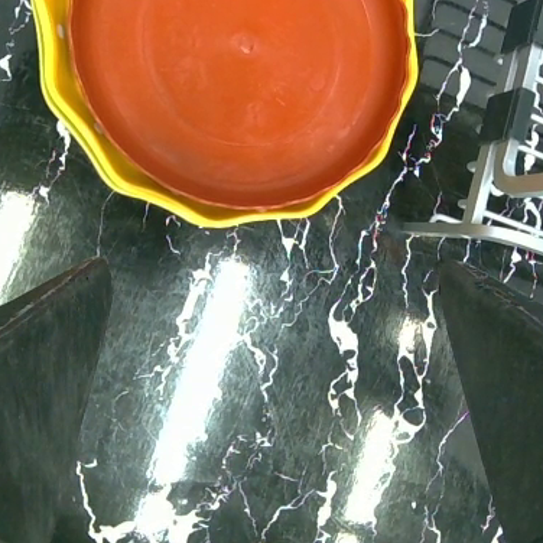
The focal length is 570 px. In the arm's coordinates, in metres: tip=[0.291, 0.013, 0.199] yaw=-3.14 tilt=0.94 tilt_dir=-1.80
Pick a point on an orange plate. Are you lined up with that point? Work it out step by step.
Orange plate: pixel (241, 42)
Going straight down, the gripper lands at: (183, 245)
Error right in the image ≈ 0.021 m
Error up in the image ≈ 0.108 m
Image right, in the arm's axes = (cos(yaw), sin(yaw)) = (cos(-3.14), sin(-3.14)) = (-1.000, -0.002)
Image up, in the arm's axes = (-sin(yaw), cos(yaw)) = (0.002, -1.000)
Move = error right × image right + error up × image up = 0.021 × (-1.000, -0.002) + 0.108 × (0.002, -1.000) = (-0.021, -0.108) m
New position = tip + move = (0.291, 0.013) + (-0.021, -0.108) = (0.270, -0.095) m
Length of the move = √((-0.021)² + (-0.108)²) = 0.110 m
Lined up (within 0.02 m)? 0.110 ≥ 0.02, so no
